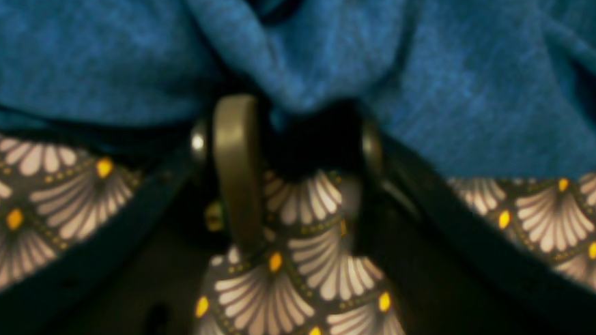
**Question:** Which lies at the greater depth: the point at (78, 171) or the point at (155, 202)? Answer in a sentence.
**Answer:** The point at (78, 171) is more distant.

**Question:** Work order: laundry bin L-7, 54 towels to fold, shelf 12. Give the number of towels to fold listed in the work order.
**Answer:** The work order lists 54 towels to fold.

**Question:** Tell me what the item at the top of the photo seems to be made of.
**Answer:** Soft woven or knitted fabric

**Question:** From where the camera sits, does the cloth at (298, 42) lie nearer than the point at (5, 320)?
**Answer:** No.

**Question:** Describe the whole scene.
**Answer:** A crumpled piece of blue fabric lies across a dark surface patterned with pale fan shapes and small yellow-orange dots. Two blurry, dark gripper fingers reach in from the bottom towards the fabric, with deep shadow around their tips.

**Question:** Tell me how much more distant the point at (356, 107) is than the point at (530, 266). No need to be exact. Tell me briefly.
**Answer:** Approximately 42 mm.

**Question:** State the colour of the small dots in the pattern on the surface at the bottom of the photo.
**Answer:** The small dots are yellow-orange.

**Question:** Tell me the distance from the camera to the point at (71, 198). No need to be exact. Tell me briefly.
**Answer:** 113 mm from the camera.

